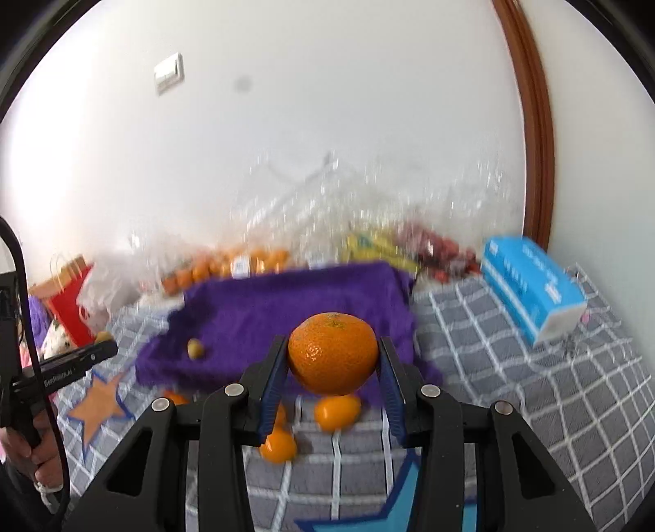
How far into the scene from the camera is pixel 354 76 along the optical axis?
1.197 ft

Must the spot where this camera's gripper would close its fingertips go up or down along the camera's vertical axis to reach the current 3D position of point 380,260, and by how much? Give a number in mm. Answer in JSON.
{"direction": "up", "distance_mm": 63}

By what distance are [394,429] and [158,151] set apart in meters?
0.682

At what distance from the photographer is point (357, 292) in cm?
36.9

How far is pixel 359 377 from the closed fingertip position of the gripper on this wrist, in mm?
32

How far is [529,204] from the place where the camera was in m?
0.430

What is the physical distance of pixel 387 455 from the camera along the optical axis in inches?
6.48

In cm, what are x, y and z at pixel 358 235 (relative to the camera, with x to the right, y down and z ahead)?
(4.4, -7.3, 41.8)

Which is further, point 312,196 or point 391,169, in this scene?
point 312,196

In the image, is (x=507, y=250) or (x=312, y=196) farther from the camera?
(x=312, y=196)

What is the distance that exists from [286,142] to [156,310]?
42.5 centimetres

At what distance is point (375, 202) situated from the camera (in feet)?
1.234

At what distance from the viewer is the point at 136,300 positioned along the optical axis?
55.9 cm

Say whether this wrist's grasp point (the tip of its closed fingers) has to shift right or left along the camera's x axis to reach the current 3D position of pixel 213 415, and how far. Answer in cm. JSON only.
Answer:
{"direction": "left", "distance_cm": 3.6}

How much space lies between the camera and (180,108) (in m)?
0.396

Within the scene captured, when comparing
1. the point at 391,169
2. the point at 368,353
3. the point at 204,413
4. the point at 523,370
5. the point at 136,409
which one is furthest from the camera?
the point at 391,169

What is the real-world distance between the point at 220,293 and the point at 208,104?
0.404 metres

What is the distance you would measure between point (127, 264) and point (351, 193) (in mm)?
439

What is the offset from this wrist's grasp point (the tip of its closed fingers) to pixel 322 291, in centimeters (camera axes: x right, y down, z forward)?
(-1.6, -1.7, 26.0)

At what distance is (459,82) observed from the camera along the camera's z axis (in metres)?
0.342

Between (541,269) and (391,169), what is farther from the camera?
(391,169)

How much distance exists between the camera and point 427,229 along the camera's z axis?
38.5 cm

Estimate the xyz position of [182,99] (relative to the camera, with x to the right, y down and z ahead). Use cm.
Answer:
(-33.7, -40.5, 38.5)

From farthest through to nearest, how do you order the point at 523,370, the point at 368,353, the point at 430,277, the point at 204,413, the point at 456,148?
the point at 456,148, the point at 430,277, the point at 523,370, the point at 368,353, the point at 204,413

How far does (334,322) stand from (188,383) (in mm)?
246

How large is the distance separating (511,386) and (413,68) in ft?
1.748

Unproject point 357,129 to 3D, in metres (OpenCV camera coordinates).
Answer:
(0.048, -0.285, 0.420)
